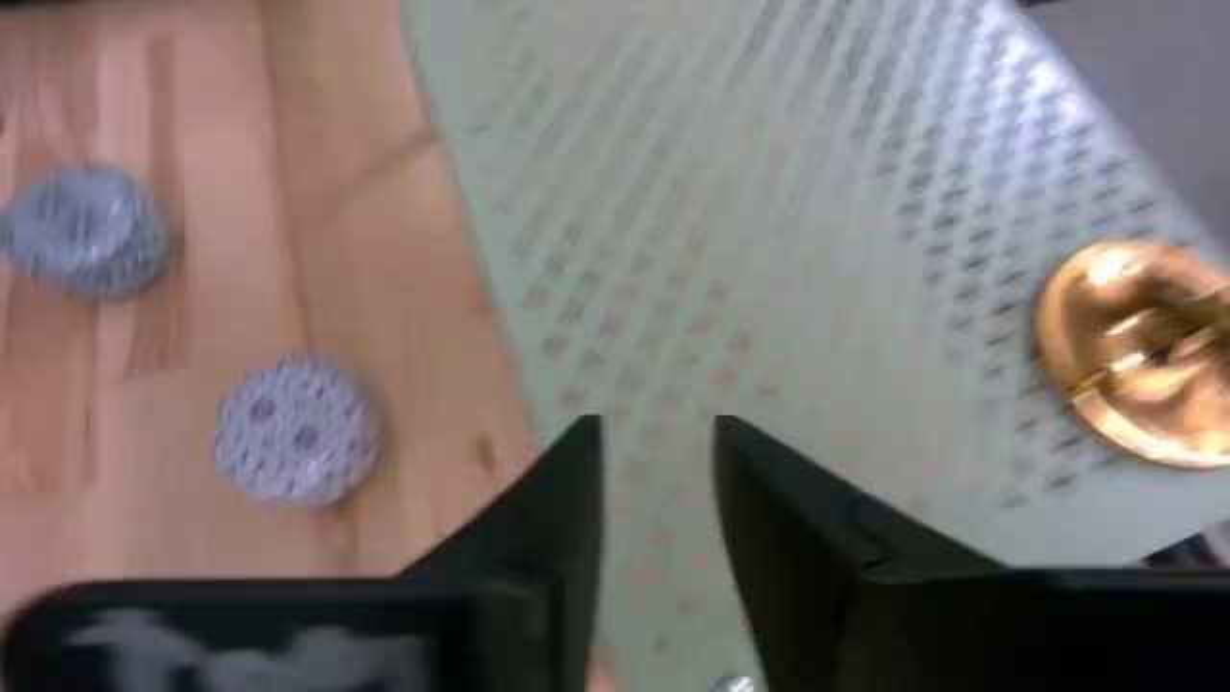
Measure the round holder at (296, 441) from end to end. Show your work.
True size ~ 6.5 cm
Opposite edges: (217, 422), (377, 438)
Size in the image = sqrt((377 - 217)**2 + (438 - 422)**2) = 161 px
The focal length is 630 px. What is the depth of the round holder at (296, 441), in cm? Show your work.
Depth = focal length * true size / size in the image = 630 * 6.5 / 161 = 25.4 cm
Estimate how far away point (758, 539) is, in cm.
8.4
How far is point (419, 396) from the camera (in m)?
0.308
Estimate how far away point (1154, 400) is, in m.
0.163
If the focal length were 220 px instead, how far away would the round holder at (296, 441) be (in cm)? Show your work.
Depth = focal length * true size / size in the image = 220 * 6.5 / 161 = 8.9 cm
